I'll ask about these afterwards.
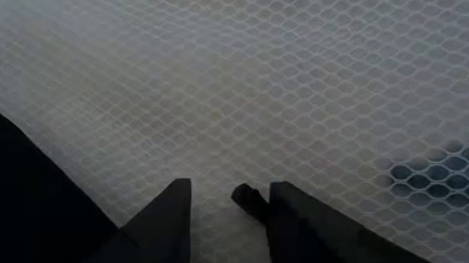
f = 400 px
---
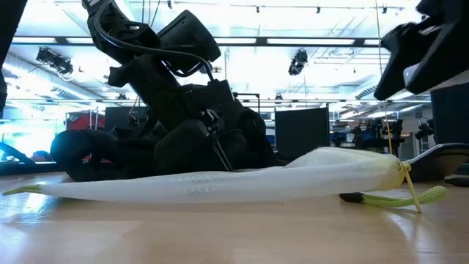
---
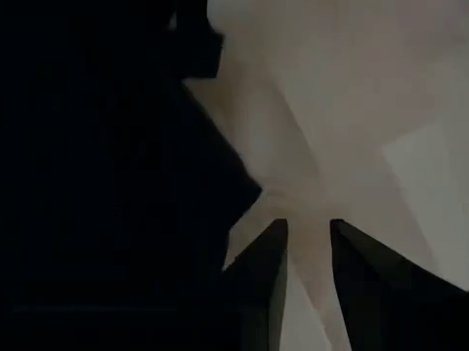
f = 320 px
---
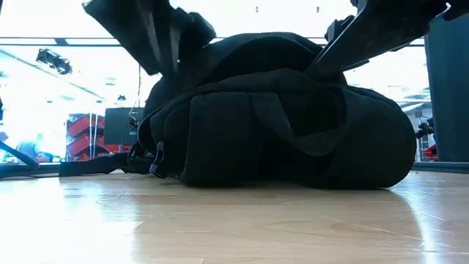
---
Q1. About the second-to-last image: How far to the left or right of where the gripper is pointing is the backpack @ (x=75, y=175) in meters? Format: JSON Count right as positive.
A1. {"right_m": -0.113}

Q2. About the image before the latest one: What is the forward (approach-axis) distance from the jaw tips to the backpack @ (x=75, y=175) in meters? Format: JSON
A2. {"result_m": 0.056}

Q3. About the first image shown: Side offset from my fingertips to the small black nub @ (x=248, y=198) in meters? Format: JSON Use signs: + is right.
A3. {"right_m": 0.008}

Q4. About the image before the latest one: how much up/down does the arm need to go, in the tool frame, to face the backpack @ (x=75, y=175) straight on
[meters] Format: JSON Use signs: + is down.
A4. {"down_m": -0.001}

